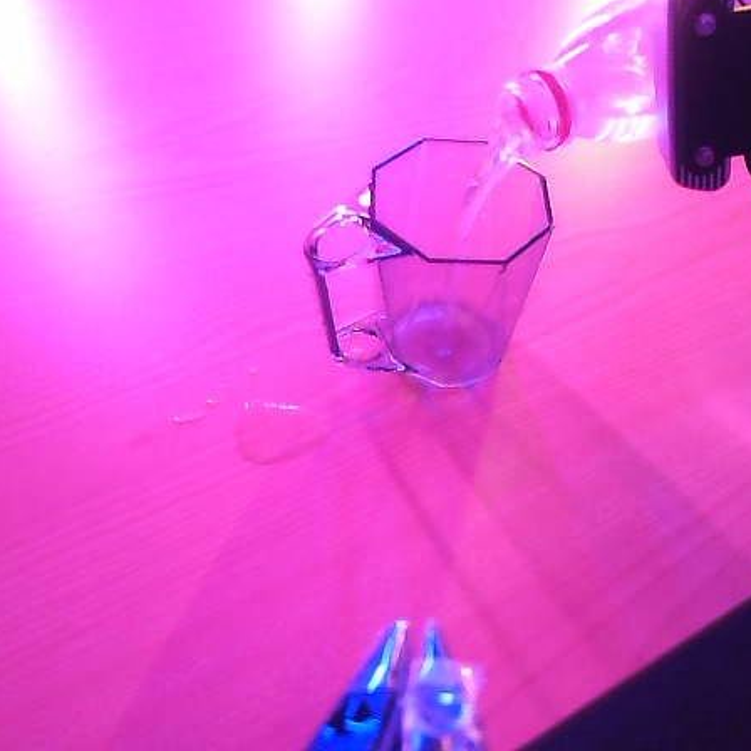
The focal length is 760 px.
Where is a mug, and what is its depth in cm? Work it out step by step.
Pixel: (435, 315)
Edge pixels: (376, 370), (466, 142)
Apparent size = sqrt((466 - 376)^2 + (370 - 142)^2) = 245 px
Real size ≈ 11.8 cm
Distance from the camera = focal length * real size / apparent size = 760 * 11.8 / 245 = 36.6 cm
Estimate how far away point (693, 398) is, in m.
0.41
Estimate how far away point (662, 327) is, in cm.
43.3
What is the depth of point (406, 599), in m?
0.32
